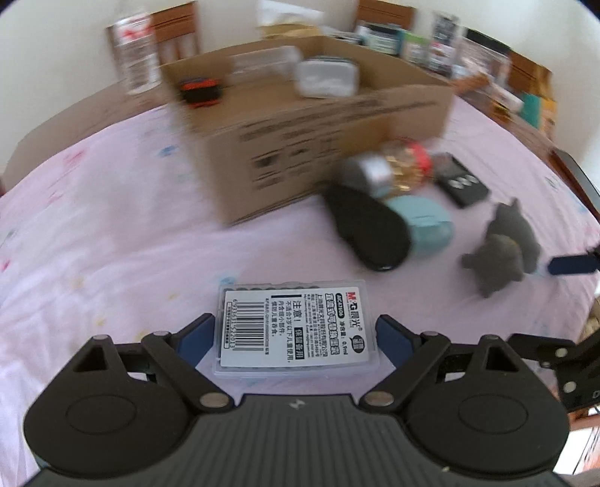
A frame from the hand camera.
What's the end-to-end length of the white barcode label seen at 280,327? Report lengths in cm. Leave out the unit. 7.5
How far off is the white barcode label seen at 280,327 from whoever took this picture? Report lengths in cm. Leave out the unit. 13.9
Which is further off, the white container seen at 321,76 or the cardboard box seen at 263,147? white container
